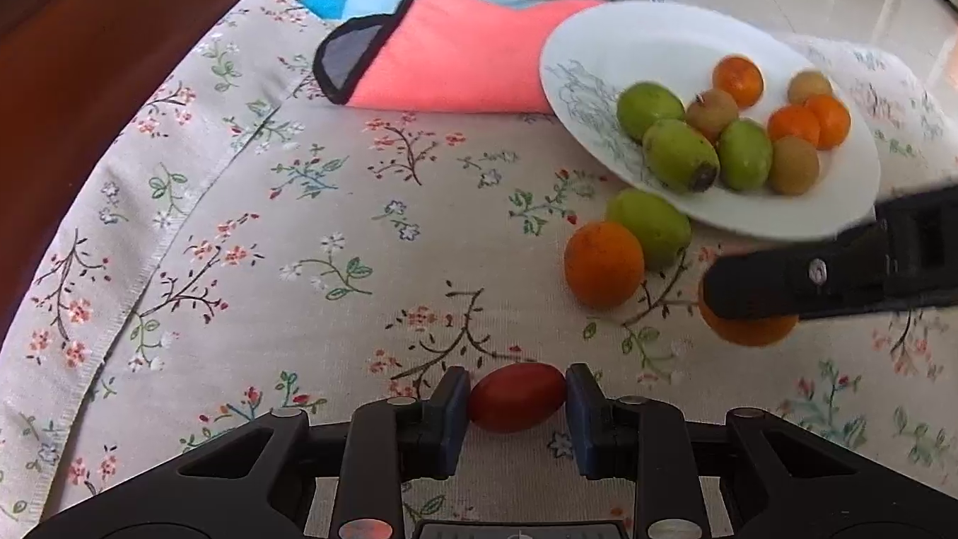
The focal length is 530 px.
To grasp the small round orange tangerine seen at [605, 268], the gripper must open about 29 mm.
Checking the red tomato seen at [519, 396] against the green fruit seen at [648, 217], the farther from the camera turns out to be the green fruit.
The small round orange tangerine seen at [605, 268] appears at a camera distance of 183 mm.
